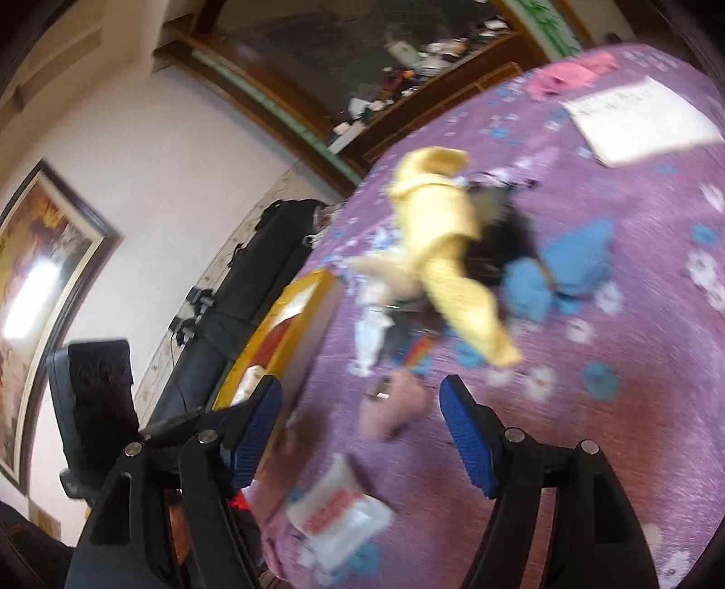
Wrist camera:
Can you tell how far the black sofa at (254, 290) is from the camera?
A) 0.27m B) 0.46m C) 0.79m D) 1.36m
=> D
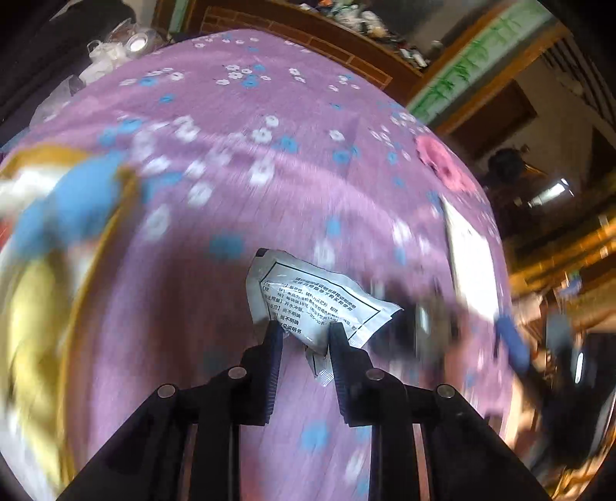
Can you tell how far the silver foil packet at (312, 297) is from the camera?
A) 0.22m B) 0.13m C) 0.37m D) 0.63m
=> B
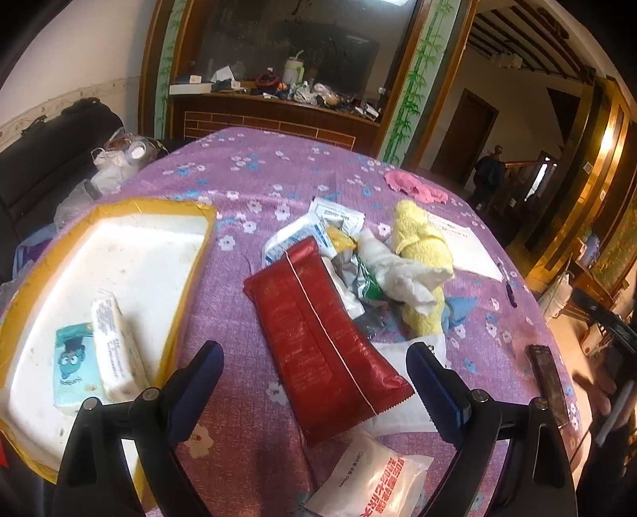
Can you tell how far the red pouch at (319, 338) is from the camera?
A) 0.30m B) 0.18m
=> B
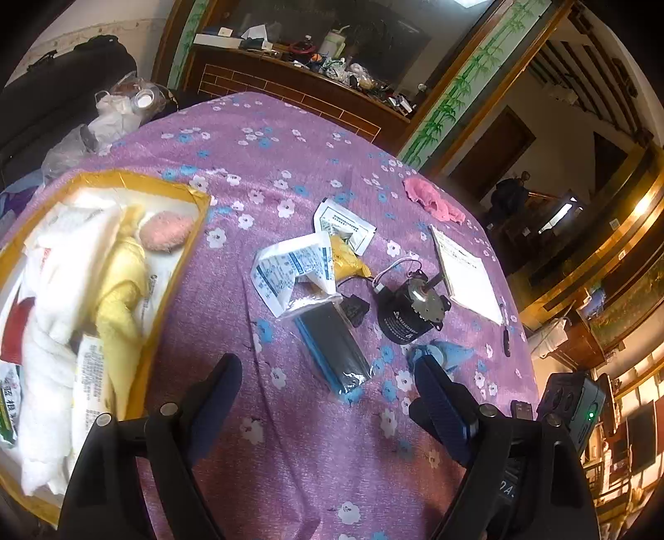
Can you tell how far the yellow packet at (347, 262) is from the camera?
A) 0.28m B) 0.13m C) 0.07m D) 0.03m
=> A
